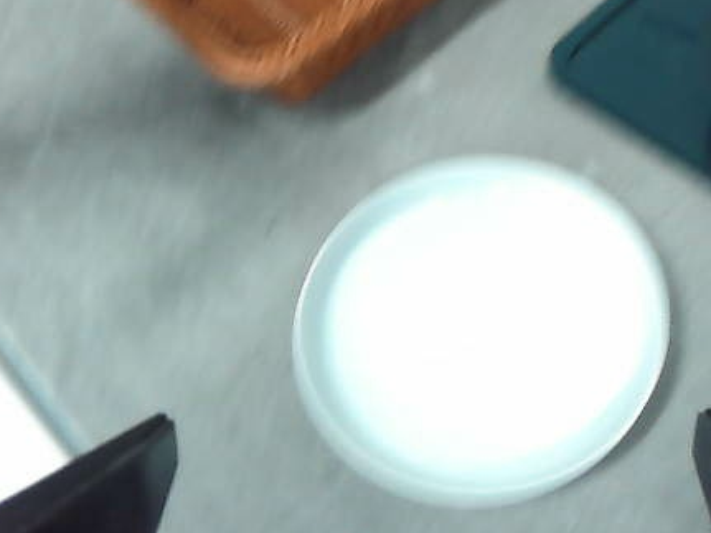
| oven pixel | No oven in this image |
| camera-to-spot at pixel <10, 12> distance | 60.5 cm |
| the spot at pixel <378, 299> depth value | 40.2 cm |
